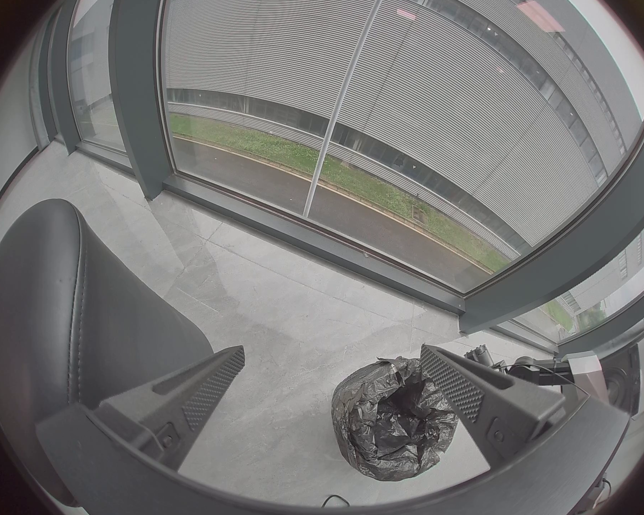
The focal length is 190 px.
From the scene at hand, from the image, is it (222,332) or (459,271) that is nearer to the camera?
(222,332)

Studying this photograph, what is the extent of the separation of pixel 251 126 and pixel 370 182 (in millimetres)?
384

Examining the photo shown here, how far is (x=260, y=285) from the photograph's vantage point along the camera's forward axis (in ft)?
1.84

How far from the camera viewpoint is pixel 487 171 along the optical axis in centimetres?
33.4

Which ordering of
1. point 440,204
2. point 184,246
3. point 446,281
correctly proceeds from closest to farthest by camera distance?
1. point 440,204
2. point 184,246
3. point 446,281

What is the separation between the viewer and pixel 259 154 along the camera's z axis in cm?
51.7

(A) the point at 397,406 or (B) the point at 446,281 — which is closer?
(A) the point at 397,406

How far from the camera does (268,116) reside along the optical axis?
16.40 inches

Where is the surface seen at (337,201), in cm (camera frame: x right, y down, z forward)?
(4.9, -17.8, 56.9)

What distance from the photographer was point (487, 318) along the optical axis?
1.725 feet

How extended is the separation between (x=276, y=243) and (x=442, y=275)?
666 mm

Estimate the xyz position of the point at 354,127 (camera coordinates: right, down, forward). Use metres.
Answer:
(0.075, -0.315, 0.387)

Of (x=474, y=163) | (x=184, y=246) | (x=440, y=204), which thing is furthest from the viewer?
(x=184, y=246)

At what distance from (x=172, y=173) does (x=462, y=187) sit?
1.09m

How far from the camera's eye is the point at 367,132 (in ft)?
1.27

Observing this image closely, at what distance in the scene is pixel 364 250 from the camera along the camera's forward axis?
67.6 centimetres

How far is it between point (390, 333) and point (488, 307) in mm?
414

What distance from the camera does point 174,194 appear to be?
65.1 cm

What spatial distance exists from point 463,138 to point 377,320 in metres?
0.58

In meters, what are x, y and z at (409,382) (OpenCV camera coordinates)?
(0.169, 0.247, 0.299)

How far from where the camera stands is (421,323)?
62.4 centimetres

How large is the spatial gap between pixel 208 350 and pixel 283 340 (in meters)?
0.20

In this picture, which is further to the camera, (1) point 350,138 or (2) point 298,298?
(2) point 298,298
